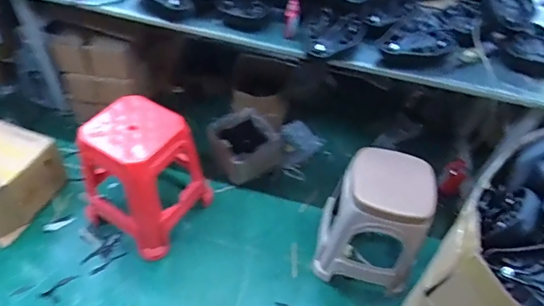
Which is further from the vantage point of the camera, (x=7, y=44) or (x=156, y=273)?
(x=7, y=44)

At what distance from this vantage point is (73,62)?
6.193ft

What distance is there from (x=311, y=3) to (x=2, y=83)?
186.3 centimetres

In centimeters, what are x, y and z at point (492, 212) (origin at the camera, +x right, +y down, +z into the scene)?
(48.6, 13.2, 89.1)

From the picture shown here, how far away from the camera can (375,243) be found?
6.180ft

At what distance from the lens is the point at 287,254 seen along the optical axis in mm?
1749

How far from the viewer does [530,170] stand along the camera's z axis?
953 millimetres

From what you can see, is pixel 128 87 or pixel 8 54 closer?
pixel 128 87

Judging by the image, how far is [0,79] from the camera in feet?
7.407

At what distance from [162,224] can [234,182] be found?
42.9 cm

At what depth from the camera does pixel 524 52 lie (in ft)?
4.519

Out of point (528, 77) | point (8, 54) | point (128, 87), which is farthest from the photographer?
point (8, 54)

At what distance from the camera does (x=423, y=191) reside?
1.411 m

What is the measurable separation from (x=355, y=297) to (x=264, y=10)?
1142 mm

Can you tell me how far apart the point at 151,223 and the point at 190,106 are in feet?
3.564

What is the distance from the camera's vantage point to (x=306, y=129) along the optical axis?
2.140 m

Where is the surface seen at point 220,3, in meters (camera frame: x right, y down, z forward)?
(-0.185, -0.542, 1.463)

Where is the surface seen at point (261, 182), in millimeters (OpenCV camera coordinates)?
(-51, 140, 1905)

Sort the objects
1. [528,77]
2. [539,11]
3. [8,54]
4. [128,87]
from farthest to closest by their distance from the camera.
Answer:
[8,54]
[128,87]
[539,11]
[528,77]

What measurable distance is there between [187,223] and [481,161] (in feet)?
4.923

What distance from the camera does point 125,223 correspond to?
5.286 feet

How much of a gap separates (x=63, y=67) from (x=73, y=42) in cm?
16.1

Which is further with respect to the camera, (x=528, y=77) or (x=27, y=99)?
(x=27, y=99)
